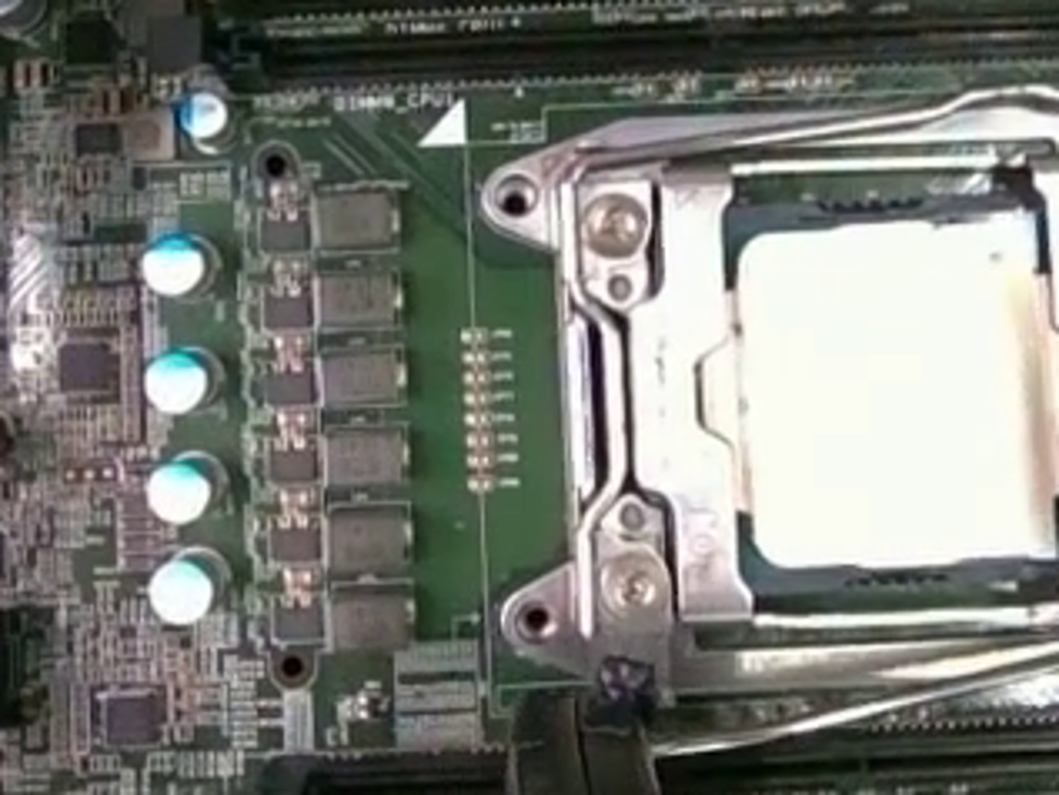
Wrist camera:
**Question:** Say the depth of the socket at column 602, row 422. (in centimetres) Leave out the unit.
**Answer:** 17.4

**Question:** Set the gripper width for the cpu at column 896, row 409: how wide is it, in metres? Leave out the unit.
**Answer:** 0.041

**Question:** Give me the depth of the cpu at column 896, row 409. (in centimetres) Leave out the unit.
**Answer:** 17.0

